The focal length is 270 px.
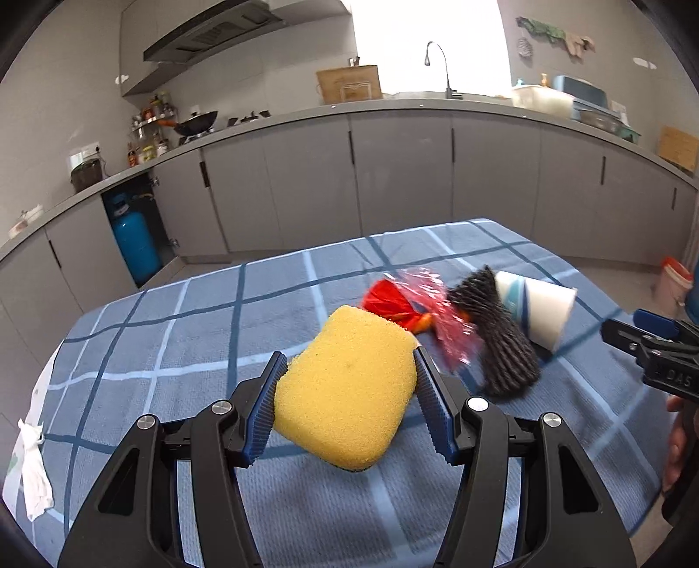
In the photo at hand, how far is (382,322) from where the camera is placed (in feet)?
0.413

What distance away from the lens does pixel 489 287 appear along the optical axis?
0.705 ft

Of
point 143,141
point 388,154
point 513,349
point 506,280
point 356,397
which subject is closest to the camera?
point 356,397

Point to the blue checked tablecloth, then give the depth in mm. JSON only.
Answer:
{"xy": [174, 349], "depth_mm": 270}

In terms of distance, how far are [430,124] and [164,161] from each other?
1.441m

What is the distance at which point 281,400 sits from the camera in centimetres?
9.5

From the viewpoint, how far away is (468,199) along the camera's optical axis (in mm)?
1058

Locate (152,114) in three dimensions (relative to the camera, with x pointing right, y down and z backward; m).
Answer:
(-1.500, -1.333, -1.356)

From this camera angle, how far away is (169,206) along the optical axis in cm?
137.7

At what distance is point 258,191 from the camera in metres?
1.237

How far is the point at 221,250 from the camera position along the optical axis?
58.83 inches

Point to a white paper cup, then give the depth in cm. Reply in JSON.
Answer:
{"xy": [542, 306], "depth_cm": 19.5}

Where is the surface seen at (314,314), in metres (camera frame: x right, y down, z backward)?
(-0.035, 0.031, -0.295)

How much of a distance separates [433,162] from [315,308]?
3.189ft

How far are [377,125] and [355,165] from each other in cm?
20.4

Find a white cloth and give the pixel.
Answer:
(34, 458)

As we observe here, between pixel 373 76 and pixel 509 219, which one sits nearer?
pixel 509 219

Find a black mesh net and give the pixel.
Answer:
(498, 341)

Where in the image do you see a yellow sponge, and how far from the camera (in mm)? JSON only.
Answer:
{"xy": [349, 388], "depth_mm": 100}

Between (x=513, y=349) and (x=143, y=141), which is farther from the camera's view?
(x=143, y=141)

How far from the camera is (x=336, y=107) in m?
0.938

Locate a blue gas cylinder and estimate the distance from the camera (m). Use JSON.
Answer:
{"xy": [135, 244], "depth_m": 1.282}

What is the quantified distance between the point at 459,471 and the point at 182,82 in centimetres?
251.3
